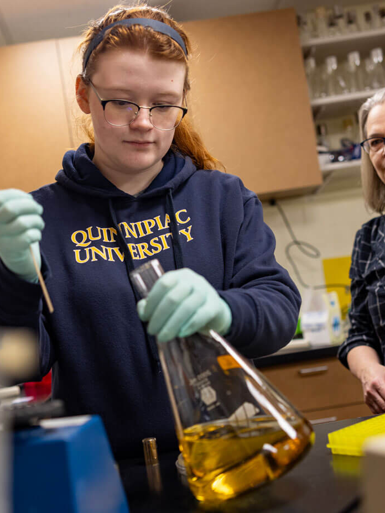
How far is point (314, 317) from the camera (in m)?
2.564
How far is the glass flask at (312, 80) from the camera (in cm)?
300.6
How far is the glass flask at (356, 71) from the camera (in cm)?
295.4
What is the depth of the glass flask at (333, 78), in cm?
296.9
